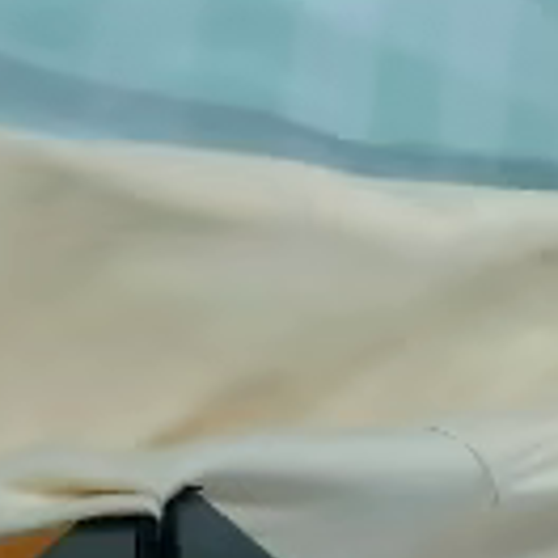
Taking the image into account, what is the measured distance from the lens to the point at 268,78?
13.12 inches

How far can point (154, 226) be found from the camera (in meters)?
0.297

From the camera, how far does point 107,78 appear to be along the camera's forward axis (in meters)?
0.292

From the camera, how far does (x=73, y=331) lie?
0.933 feet

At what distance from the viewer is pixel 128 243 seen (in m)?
0.293

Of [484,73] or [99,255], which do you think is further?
[484,73]

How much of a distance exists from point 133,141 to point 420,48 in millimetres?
132

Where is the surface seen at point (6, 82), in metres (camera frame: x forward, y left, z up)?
(0.271, 0.073, 0.053)

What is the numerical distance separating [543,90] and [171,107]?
0.187 metres

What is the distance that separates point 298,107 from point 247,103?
0.071 ft

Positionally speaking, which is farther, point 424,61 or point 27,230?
point 424,61

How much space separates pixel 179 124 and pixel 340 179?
0.065 meters

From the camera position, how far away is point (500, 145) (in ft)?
1.354

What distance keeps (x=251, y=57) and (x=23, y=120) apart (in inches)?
3.36

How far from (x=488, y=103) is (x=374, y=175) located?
0.227ft

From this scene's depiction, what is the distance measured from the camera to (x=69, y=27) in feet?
0.932

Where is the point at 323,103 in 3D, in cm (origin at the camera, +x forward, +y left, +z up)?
(34.9, -1.4, 5.9)

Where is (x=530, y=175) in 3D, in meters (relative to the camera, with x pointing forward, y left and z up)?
(0.426, -0.100, 0.041)

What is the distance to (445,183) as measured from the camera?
392mm

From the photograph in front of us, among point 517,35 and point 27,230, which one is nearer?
point 27,230

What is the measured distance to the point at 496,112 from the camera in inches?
16.18
